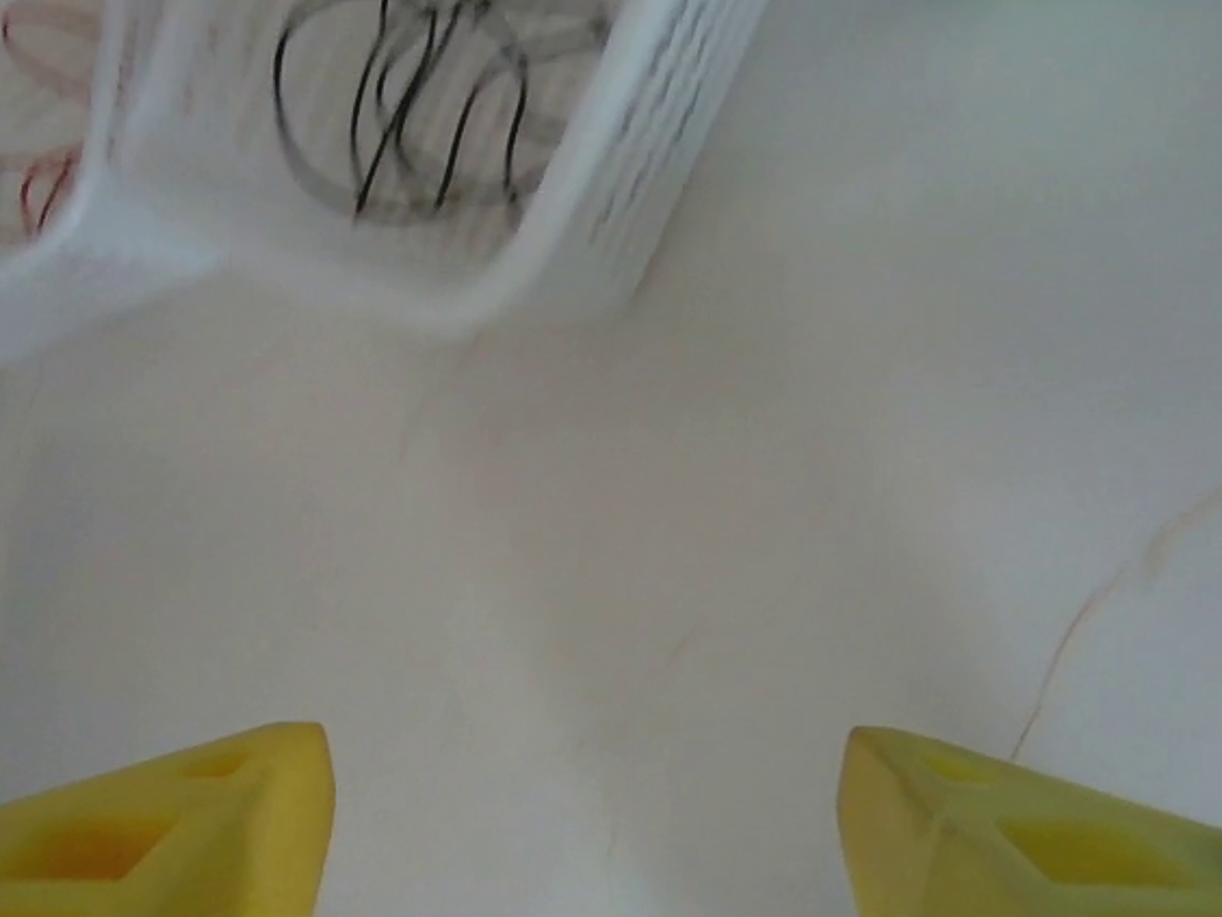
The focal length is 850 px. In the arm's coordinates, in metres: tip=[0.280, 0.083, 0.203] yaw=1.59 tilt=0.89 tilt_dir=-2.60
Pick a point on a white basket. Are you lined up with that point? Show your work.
White basket: at (601, 222)
Where the gripper would land if lowered straight down: (917, 726)
Error right in the image ≈ -0.068 m
Error up in the image ≈ 0.152 m
Image right, in the arm's axes = (cos(yaw), sin(yaw)) = (cos(1.59), sin(1.59)) = (-0.019, 1.000)
Image up, in the arm's axes = (-sin(yaw), cos(yaw)) = (-1.000, -0.019)
Move = error right × image right + error up × image up = -0.068 × (-0.019, 1.000) + 0.152 × (-1.000, -0.019) = (-0.151, -0.071) m
Goal = tip + move = (0.280, 0.083) + (-0.151, -0.071) = (0.129, 0.012) m
Distance to move = √((-0.151)² + (-0.071)²) = 0.167 m
Lined up (within 0.02 m)? 0.167 ≥ 0.02, so no
